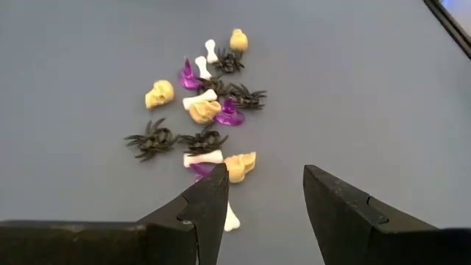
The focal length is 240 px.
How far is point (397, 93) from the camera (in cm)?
20.7
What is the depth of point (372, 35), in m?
0.249
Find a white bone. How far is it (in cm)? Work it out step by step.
Location: (208, 96)
Edge pixels: (183, 104), (215, 93)
Size in pixels = sqrt((215 - 183)**2 + (104 - 93)**2) = 34 px
True size ~ 2.5 cm
Depth = focal length * true size / size in pixels = 240 * 2.5 / 34 = 17.6 cm
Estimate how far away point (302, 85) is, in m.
0.200
